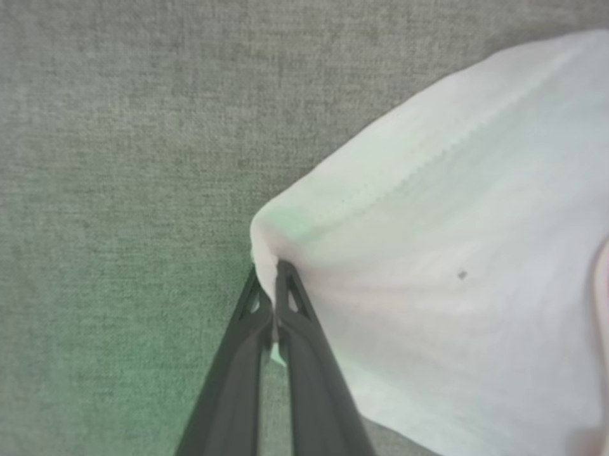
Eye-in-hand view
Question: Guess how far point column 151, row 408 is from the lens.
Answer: 94 millimeters.

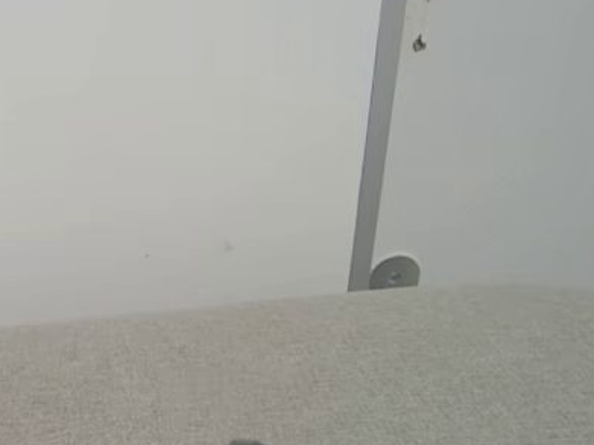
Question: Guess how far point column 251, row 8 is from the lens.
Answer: 547 millimeters.

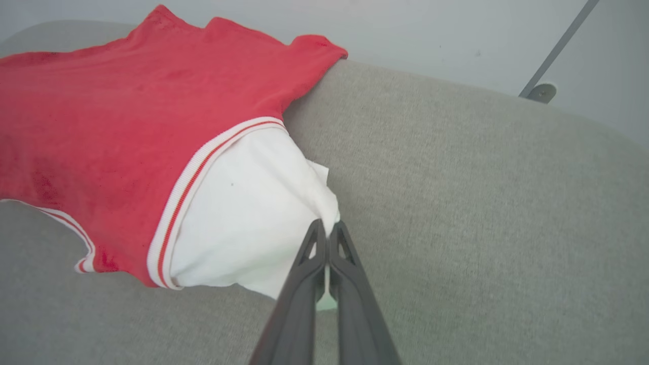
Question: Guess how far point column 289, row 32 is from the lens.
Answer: 490 millimeters.

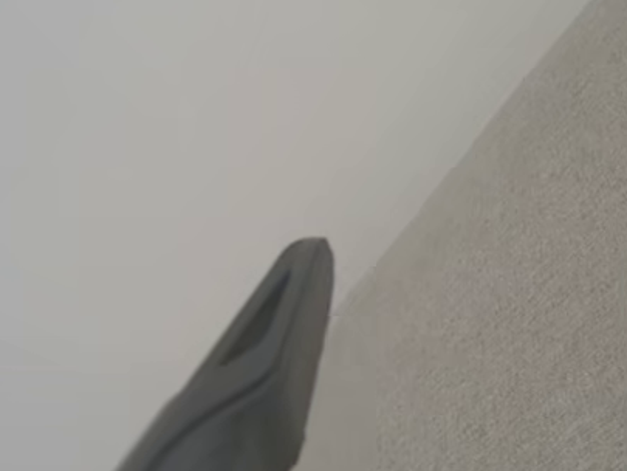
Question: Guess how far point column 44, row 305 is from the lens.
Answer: 843 millimeters.

